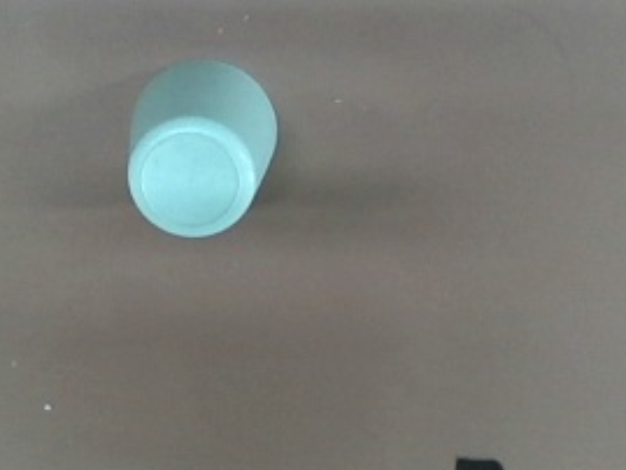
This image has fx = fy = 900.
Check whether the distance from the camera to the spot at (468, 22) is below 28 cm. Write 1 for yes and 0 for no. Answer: 0
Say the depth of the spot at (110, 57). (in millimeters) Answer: 455 mm, roughly.
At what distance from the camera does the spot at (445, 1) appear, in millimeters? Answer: Looks like 452 mm.
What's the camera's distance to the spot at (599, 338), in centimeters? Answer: It's roughly 53.1 cm from the lens.
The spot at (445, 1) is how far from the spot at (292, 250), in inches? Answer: Around 6.2 in, point to point.
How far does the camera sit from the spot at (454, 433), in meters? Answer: Roughly 0.552 m.
